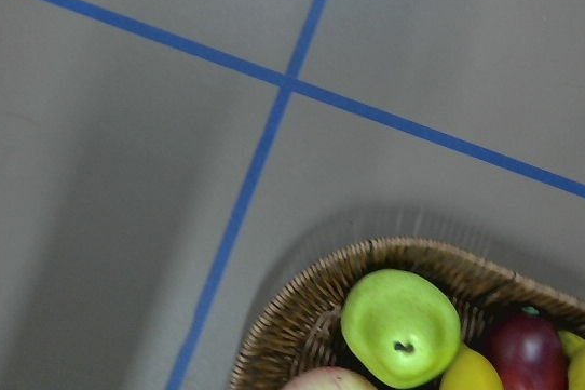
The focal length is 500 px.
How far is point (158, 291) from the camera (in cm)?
35.7
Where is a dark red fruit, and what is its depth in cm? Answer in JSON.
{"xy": [524, 351], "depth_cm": 32.2}
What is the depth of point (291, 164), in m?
0.373
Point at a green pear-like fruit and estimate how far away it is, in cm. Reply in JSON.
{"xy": [399, 322], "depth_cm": 30.5}
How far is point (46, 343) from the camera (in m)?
0.347
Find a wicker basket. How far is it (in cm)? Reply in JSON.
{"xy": [294, 338], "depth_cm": 35.0}
